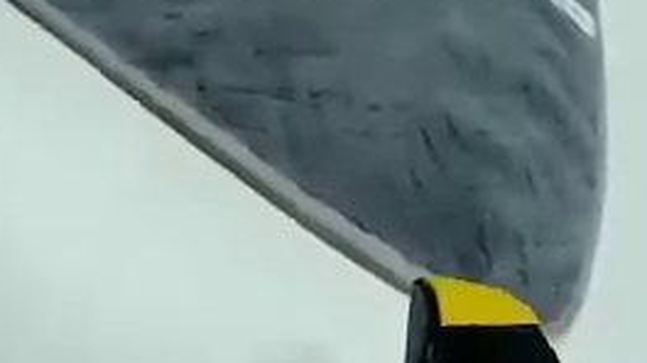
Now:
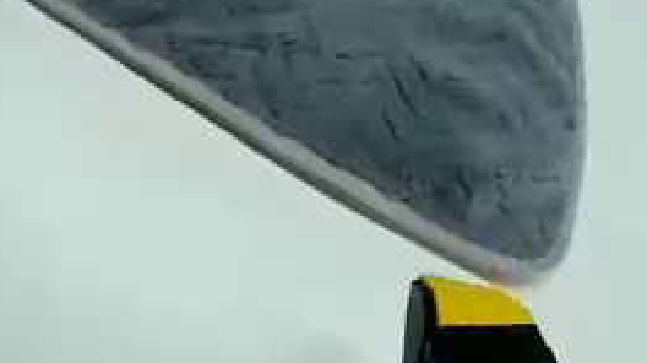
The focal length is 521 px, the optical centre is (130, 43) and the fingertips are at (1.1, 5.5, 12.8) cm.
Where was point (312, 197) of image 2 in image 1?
[334, 259]
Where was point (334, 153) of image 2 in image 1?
[359, 213]
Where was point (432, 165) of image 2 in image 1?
[455, 228]
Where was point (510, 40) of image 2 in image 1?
[536, 90]
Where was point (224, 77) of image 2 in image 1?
[253, 129]
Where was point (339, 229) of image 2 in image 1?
[359, 293]
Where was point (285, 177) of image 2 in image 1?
[308, 238]
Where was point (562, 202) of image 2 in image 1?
[579, 266]
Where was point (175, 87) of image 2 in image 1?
[200, 137]
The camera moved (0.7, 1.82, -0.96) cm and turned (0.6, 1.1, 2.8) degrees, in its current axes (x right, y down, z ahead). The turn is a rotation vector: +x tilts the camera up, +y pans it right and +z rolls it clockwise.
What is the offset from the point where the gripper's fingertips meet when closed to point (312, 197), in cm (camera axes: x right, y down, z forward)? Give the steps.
Same point in image 1: (334, 259)
Lens distortion: too large to triangulate
Depth ≈ 17.1 cm
Right of the camera ≈ 6.5 cm
Down from the camera ≈ 5.5 cm
From the fingertips = (right, down, depth) - fingertips = (6.5, 5.5, 17.1) - (1.1, 5.5, 12.8) = (5.4, 0.0, 4.3) cm
Between the fingers? no
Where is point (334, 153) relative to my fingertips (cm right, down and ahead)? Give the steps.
Same point in image 1: (359, 213)
Lens distortion: too large to triangulate
Depth ≈ 17.7 cm
Right of the camera ≈ 7.5 cm
Down from the camera ≈ 4.0 cm
From the fingertips = (right, down, depth) - fingertips = (7.5, 4.0, 17.7) - (1.1, 5.5, 12.8) = (6.4, -1.5, 4.9) cm
Between the fingers? no
